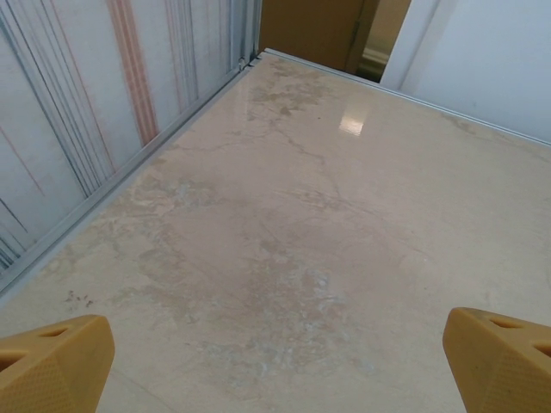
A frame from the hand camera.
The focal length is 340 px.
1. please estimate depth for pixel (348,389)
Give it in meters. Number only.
0.249
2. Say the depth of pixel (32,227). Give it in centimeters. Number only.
32.5
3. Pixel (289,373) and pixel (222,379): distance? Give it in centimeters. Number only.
5.0
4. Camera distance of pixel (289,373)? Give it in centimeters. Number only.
25.2
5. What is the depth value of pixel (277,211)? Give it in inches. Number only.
13.7
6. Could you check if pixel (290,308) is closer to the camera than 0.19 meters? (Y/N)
N
